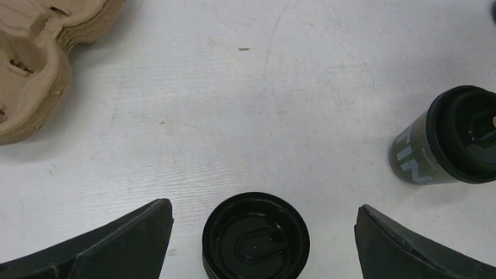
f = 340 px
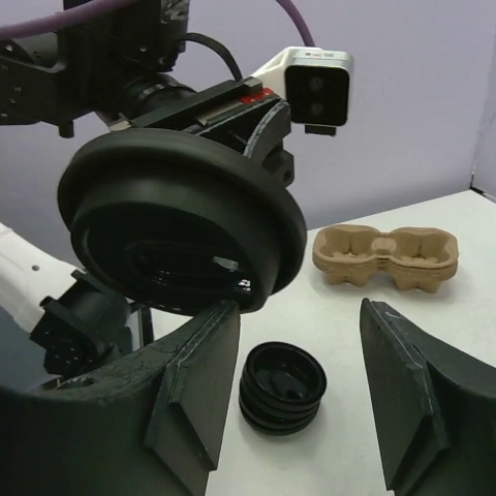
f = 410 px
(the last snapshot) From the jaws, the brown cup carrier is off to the right as seen in the photo.
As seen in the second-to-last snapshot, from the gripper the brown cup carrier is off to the left.
